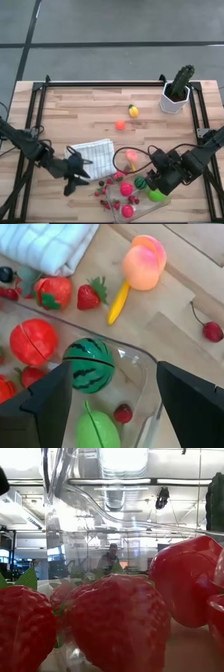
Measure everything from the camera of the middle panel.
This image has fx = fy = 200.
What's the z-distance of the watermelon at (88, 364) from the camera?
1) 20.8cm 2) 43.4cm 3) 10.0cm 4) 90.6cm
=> 1)
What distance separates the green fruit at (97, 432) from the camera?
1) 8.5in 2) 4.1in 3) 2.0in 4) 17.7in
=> 1)
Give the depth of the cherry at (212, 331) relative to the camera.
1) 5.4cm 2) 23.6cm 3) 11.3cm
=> 2)
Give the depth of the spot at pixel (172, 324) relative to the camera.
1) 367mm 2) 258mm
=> 2)
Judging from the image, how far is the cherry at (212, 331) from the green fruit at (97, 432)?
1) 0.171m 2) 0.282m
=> 1)
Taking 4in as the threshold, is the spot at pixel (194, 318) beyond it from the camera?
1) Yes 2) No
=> 1)
